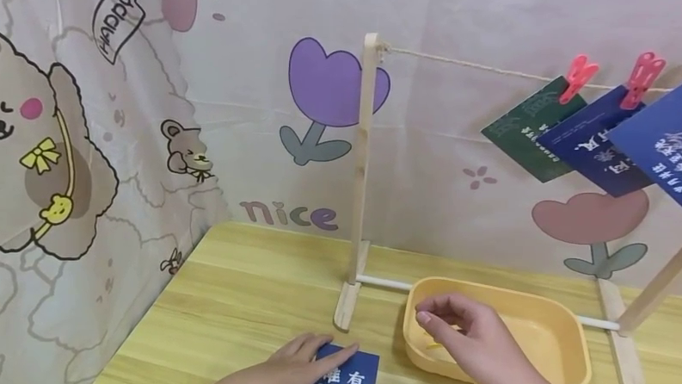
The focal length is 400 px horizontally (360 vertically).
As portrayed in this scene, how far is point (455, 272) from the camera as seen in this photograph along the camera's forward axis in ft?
2.363

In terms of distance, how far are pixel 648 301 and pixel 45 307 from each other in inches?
31.54

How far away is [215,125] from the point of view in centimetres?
65.1

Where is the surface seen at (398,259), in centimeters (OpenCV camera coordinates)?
(10.9, 14.3, 76.2)

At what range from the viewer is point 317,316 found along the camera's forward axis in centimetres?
64.8

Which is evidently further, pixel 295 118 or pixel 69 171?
pixel 295 118

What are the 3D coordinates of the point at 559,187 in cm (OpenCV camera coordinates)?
(31.2, -0.6, 59.7)

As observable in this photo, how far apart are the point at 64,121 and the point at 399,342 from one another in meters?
0.572

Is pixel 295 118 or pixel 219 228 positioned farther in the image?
pixel 219 228

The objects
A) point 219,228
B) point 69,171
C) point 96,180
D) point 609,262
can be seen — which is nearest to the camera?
point 69,171

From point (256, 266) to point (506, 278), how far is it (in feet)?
1.491

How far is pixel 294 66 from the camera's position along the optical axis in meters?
0.560

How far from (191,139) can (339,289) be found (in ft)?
1.254

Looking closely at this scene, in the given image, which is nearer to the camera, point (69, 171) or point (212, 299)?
point (69, 171)

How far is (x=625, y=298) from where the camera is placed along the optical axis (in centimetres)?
68.8

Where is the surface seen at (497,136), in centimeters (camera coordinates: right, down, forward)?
(17.6, -6.9, 46.9)

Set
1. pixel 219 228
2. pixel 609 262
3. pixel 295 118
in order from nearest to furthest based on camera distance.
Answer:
pixel 295 118, pixel 609 262, pixel 219 228

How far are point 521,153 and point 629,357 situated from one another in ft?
1.319

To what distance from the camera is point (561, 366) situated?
58.9 centimetres

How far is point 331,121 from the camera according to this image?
0.605m

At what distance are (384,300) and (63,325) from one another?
18.86 inches

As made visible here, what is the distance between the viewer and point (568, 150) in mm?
477

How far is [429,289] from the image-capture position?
63.3 cm
